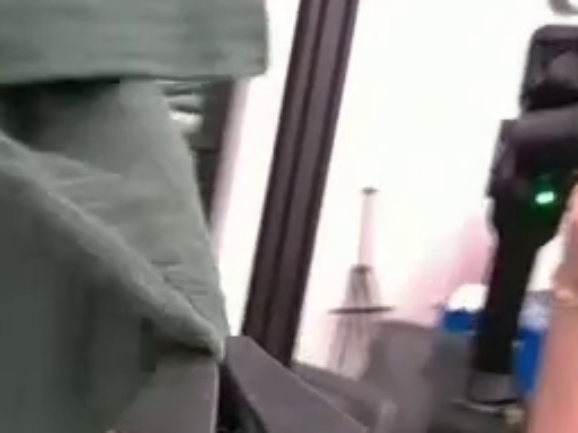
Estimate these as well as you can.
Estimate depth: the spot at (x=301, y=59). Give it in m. 0.532
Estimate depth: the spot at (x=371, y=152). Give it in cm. 340.6
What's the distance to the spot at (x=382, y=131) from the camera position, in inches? 133.2
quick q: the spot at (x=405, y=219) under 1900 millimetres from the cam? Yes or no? no
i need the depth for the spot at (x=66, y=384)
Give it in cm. 10.9
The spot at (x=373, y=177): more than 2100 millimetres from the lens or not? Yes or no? yes
